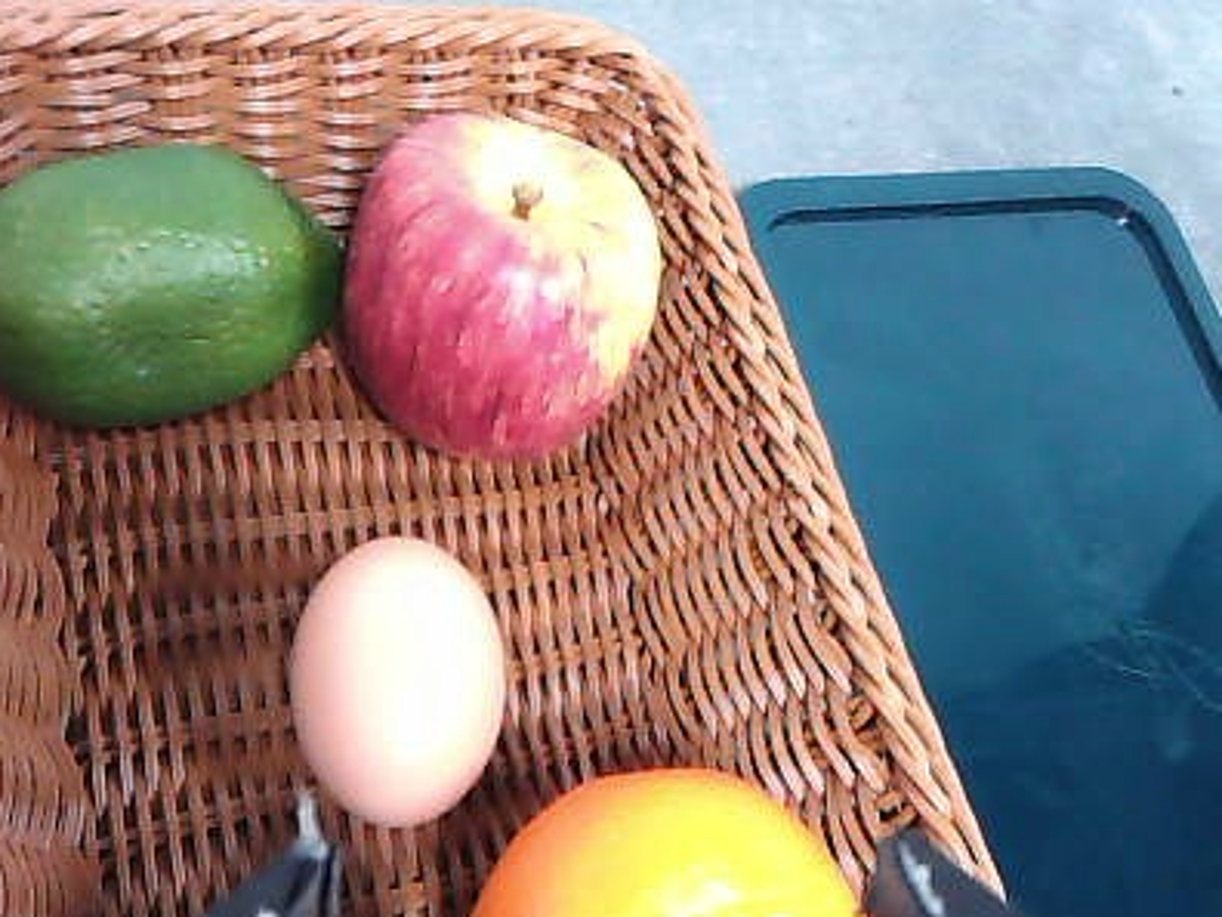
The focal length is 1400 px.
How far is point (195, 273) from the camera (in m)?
0.29
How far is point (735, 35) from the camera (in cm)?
46.2
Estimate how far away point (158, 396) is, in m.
0.30
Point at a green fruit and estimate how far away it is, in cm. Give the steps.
Location: (137, 282)
Opposite edges: (115, 151), (162, 419)
Size in pixels = sqrt((162 - 115)**2 + (419 - 151)**2) = 272 px
Physical size ~ 5.6 cm
Distance from the camera = focal length * physical size / size in pixels = 1400 * 5.6 / 272 = 28.8 cm
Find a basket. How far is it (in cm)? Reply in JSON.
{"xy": [69, 603], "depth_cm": 30.5}
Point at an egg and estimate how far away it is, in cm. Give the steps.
Location: (399, 649)
Opposite edges: (396, 538), (396, 825)
Size in pixels = 825 - 538 = 287 px
Physical size ~ 6.0 cm
Distance from the camera = focal length * physical size / size in pixels = 1400 * 6.0 / 287 = 29.3 cm
